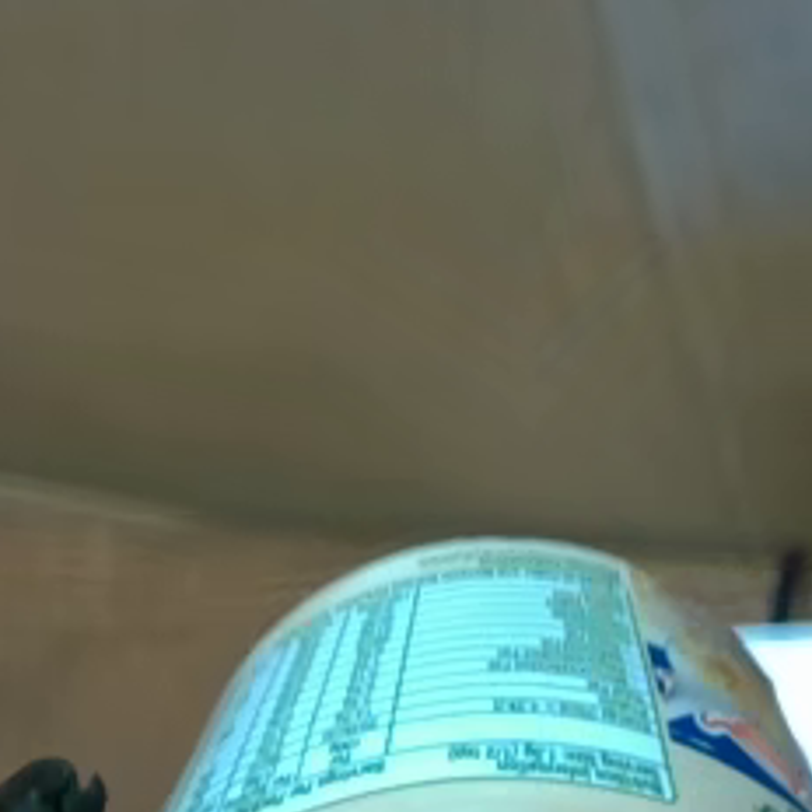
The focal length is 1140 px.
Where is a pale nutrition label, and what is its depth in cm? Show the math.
Location: (470, 677)
Edge pixels: (198, 756), (644, 666)
Size in the image = √((644 - 198)² + (756 - 666)²) = 455 px
Physical size ≈ 3.5 cm
Distance from the camera = focal length · physical size / size in the image = 1140 · 3.5 / 455 = 8.8 cm
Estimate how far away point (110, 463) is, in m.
0.422
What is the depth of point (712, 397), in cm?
28.9
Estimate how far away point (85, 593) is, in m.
0.412
